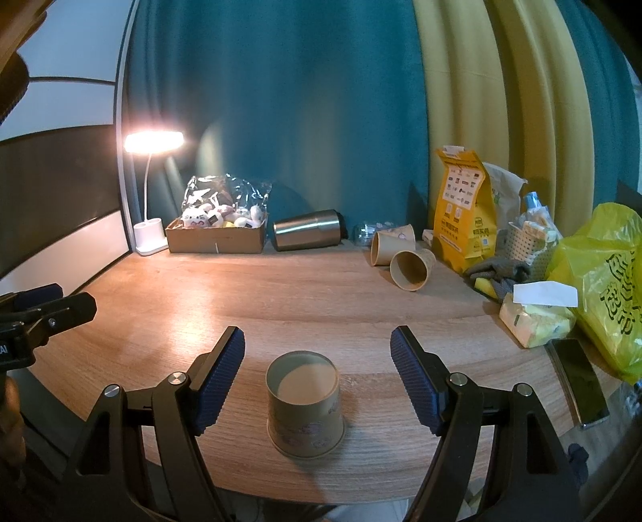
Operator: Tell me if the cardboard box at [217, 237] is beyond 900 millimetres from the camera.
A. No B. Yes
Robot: A
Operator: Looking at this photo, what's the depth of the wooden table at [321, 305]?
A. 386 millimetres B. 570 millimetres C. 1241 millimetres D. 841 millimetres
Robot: A
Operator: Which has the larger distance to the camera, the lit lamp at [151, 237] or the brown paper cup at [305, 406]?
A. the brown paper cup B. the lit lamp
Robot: B
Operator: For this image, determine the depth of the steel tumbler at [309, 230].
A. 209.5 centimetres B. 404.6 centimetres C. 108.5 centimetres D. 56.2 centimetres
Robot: D
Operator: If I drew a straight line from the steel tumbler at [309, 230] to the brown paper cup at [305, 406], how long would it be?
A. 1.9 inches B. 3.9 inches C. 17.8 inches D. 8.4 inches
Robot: C
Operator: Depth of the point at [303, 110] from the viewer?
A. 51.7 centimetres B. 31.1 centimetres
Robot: A
